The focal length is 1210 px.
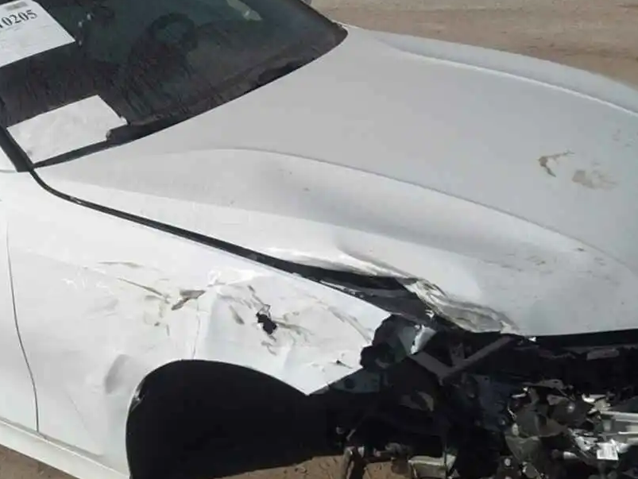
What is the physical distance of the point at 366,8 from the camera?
41.8 feet

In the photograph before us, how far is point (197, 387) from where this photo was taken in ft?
11.4

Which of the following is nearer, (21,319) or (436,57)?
(21,319)

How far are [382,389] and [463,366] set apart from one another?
241 mm

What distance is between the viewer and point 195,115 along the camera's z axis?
378cm

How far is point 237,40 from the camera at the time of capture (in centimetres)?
426

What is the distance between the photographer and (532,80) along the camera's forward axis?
4.18 meters

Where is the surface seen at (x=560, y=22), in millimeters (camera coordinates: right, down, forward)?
(2121, -1914, 10978)

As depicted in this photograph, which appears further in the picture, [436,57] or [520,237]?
[436,57]

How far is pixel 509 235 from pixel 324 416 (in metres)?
0.93

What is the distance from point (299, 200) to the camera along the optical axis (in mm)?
3209

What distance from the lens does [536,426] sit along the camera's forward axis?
3.07 m

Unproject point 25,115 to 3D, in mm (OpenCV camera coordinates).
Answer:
(-883, -372, 3601)

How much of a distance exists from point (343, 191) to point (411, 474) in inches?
33.3

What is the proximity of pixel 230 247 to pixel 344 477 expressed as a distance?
2.93 ft

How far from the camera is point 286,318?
3.03m

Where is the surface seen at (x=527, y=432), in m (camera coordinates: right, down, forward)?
(0.52, 0.48, 3.08)

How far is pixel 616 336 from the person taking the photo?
3.02m

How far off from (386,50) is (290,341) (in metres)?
1.78

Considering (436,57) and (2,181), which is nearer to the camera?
(2,181)

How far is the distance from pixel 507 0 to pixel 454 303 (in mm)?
9932
